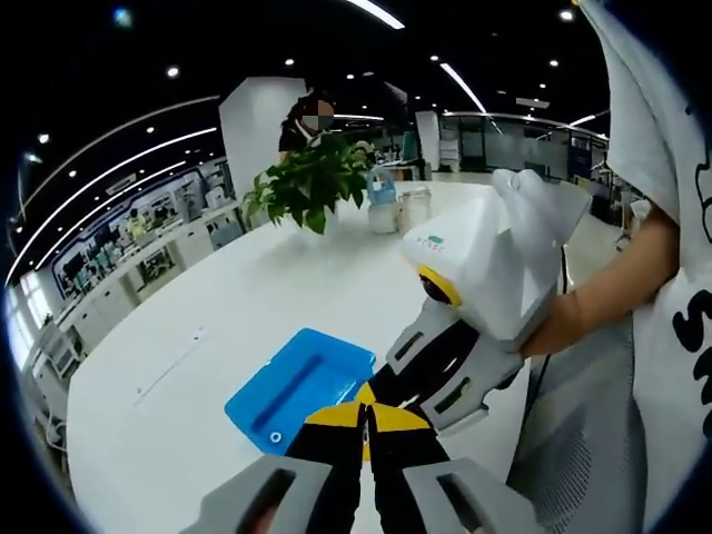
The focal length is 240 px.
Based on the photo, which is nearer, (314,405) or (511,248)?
(511,248)

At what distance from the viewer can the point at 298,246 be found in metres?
0.707

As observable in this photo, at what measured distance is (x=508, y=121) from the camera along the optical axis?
365.0cm

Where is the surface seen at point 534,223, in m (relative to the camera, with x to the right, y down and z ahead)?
(0.068, -0.026, 0.076)

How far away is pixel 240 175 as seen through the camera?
2493 mm

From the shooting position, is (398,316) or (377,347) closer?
(377,347)

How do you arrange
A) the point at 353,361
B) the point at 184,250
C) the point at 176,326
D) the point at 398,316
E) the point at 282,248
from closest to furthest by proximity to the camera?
the point at 353,361
the point at 398,316
the point at 176,326
the point at 282,248
the point at 184,250

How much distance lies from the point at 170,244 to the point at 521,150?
21.455 feet

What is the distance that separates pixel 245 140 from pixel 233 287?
2.661 metres

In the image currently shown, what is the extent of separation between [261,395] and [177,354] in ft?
0.981

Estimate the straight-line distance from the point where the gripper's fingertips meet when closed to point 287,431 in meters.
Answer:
0.186

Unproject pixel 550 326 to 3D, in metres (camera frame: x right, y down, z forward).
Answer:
(0.112, 0.025, 0.111)

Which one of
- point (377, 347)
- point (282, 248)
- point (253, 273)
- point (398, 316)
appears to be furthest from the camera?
point (282, 248)

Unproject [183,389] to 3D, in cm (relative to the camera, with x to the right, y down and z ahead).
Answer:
(-31.7, 17.8, 27.9)

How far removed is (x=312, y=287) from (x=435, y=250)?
0.427 metres

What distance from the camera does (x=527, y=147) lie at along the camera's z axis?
147.57 inches

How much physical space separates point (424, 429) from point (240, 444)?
0.265 m

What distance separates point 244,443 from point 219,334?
25.2cm

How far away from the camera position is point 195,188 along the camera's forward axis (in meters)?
3.347

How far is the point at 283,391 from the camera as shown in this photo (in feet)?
0.838

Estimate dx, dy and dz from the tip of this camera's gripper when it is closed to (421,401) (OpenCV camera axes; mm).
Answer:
(29, 12, 13)

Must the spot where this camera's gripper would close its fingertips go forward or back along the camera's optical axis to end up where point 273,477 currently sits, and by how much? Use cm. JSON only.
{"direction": "back", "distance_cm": 7.1}

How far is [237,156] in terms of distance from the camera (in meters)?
2.340

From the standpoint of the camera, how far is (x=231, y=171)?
250.8 cm

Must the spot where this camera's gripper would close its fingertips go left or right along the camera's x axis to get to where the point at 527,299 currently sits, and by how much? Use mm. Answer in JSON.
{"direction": "right", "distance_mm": 63}

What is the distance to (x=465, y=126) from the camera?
13.701 ft

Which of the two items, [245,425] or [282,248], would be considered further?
[282,248]
